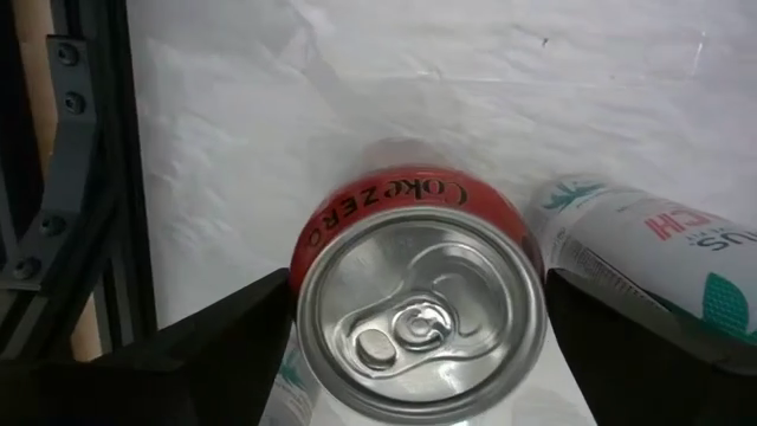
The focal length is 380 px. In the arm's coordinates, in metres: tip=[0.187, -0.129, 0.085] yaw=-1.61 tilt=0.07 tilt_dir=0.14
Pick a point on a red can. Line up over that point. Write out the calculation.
Red can: at (416, 312)
Spot straight below the gripper: (417, 283)
Offset right in the image ~ -0.001 m
Offset up in the image ~ 0.000 m
Image right, in the arm's axes = (cos(yaw), sin(yaw)) = (cos(-1.61), sin(-1.61)) = (-0.039, -0.999)
Image up, in the arm's axes = (-sin(yaw), cos(yaw)) = (0.999, -0.039)
Move = offset right * image right + offset up * image up = -0.001 * (-0.039, -0.999) + 0.000 * (0.999, -0.039) = (0.000, 0.001) m
Target = tip + move = (0.187, -0.129) + (0.000, 0.001) = (0.187, -0.128) m
Length of the move = sqrt(0.000**2 + 0.001**2) = 0.001 m
Already lined up (within 0.02 m)? 0.001 < 0.02, so yes
